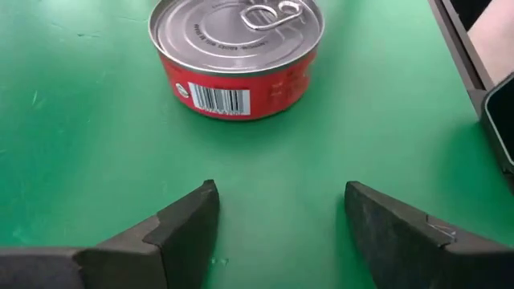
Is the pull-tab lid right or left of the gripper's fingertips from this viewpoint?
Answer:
left
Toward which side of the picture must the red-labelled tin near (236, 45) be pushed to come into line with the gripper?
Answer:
right
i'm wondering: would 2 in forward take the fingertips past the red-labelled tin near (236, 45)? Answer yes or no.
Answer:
yes
